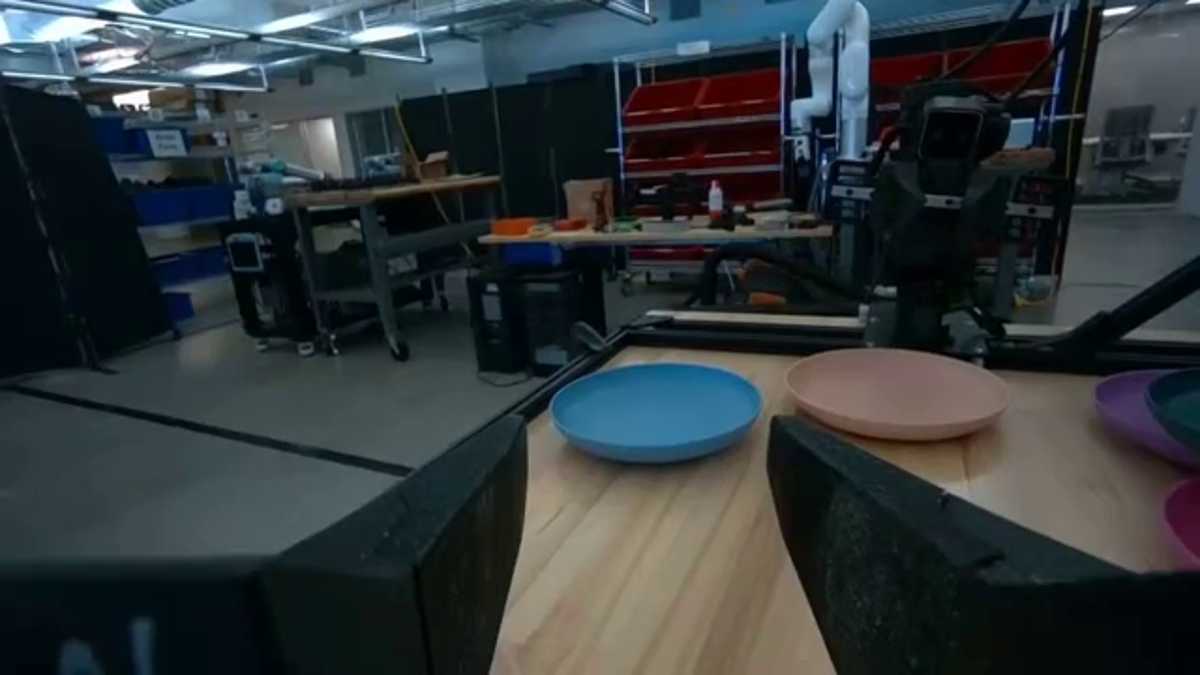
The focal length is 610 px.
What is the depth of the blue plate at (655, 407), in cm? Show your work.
Actual size ≈ 19.3 cm
Edge pixels: (550, 413), (760, 413)
Apparent size = 760 − 550 = 210 px
Distance from the camera = focal length × actual size / apparent size = 610 × 19.3 / 210 = 56.1 cm
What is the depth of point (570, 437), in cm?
52.1
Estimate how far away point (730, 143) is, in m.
3.57
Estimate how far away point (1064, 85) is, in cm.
282.9
